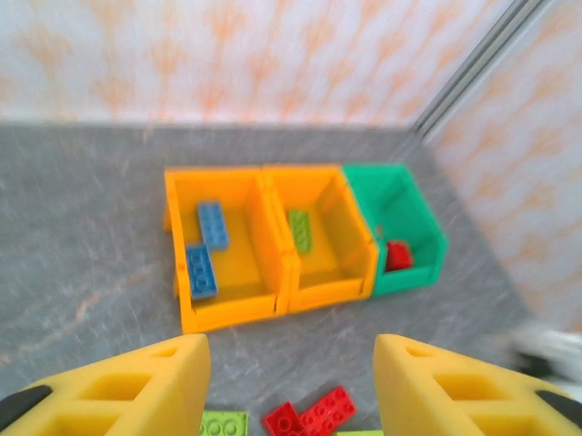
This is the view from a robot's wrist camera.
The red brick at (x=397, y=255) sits 52.1cm from the camera.
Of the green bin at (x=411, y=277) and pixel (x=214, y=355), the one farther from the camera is the green bin at (x=411, y=277).
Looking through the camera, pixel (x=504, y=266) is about 68.9cm away.
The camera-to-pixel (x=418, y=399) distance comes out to 6.5cm.
